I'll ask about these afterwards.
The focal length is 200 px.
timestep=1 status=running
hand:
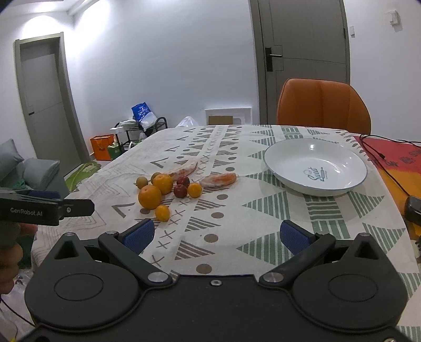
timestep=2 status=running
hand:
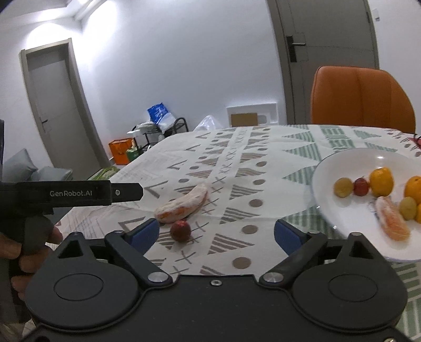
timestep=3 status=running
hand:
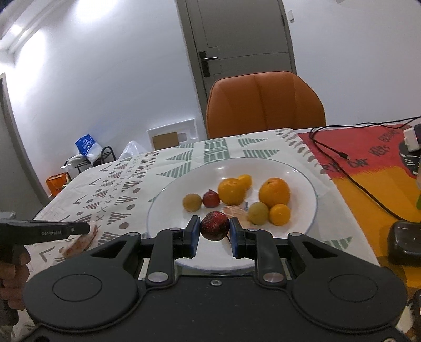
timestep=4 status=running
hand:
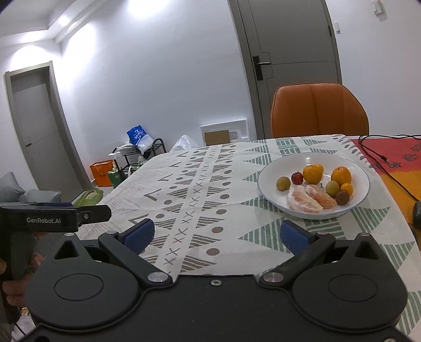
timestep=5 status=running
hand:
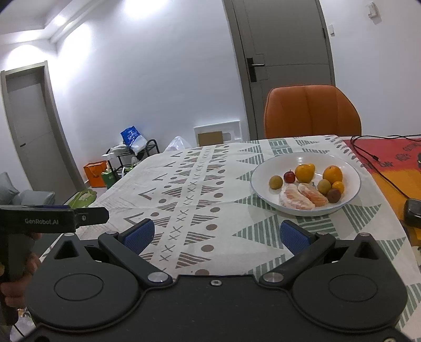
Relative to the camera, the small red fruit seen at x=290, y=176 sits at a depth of 366 mm.
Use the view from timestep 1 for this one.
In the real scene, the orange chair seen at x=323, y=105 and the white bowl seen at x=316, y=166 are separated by 591 mm, point to point.
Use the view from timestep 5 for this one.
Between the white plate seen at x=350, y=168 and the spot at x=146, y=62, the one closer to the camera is the white plate seen at x=350, y=168.
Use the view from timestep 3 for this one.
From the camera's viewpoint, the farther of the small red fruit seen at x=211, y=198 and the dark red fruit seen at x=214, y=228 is the small red fruit.
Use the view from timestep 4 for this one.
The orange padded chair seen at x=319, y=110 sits 773 mm from the camera.
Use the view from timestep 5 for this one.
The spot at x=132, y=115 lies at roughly 1951 mm from the camera.
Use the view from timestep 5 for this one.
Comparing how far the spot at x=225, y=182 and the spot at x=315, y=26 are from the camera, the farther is the spot at x=315, y=26.
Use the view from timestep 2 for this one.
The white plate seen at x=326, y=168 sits 230 mm from the camera.
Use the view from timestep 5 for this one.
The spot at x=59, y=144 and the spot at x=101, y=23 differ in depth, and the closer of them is the spot at x=101, y=23.
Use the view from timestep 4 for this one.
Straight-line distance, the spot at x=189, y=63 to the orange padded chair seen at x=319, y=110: 1337 mm.
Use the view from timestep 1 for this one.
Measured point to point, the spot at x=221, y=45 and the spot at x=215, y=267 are 1834 mm apart.
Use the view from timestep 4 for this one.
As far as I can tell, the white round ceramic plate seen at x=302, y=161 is 389 mm from the camera.
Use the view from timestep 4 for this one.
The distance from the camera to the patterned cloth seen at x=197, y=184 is 440 mm.
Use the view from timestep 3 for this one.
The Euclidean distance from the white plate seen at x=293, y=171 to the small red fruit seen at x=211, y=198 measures 118 mm.
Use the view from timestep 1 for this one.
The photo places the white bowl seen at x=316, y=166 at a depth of 370 mm.
